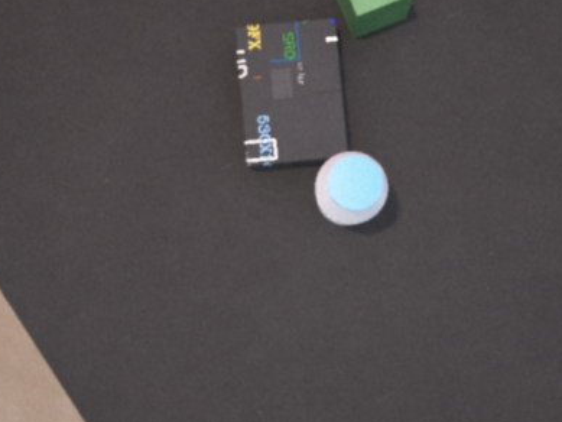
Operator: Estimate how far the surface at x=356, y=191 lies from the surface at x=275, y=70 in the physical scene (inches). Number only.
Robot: 5.5
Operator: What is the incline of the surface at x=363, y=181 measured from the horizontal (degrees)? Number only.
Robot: 0
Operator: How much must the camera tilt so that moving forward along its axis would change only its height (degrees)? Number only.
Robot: 5
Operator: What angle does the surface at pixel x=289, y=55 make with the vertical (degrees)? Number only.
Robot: 90
